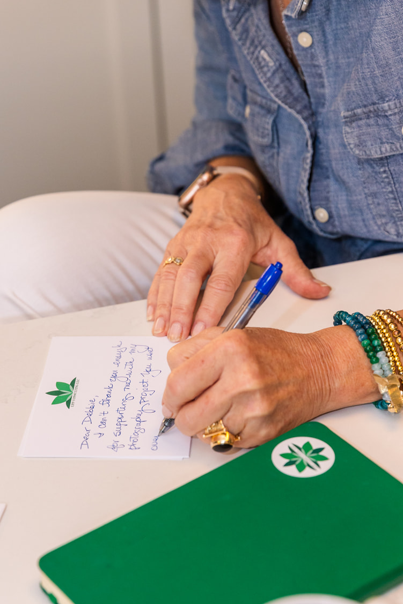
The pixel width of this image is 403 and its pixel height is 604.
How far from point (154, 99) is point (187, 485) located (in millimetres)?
1580

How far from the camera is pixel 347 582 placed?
521 millimetres

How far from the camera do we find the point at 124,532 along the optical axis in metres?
0.57

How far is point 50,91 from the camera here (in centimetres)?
183

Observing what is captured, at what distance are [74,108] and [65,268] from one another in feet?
2.90

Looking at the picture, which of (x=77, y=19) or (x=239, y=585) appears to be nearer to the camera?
(x=239, y=585)

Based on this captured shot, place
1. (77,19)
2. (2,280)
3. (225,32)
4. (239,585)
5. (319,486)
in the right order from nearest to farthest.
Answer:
(239,585)
(319,486)
(2,280)
(225,32)
(77,19)

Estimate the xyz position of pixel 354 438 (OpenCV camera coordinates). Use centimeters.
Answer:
(15, 13, 70)

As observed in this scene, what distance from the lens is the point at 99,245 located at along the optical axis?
1.18 meters

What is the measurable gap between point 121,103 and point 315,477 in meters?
1.54

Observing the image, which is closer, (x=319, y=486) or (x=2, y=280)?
(x=319, y=486)

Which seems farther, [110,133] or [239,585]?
[110,133]

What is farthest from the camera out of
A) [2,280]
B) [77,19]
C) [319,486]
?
[77,19]

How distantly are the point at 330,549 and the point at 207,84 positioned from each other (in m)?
1.08

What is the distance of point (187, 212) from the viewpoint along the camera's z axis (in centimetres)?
128

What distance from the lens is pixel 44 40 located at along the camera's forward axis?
177cm

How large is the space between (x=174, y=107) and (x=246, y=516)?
1667mm

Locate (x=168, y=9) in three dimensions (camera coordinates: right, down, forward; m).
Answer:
(-0.09, -0.76, 1.94)

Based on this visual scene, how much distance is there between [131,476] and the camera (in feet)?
2.17

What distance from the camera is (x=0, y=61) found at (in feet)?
5.65

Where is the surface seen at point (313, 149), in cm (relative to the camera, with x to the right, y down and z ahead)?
(17, -23, 114)

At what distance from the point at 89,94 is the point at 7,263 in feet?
3.02

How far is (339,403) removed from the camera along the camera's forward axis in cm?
73
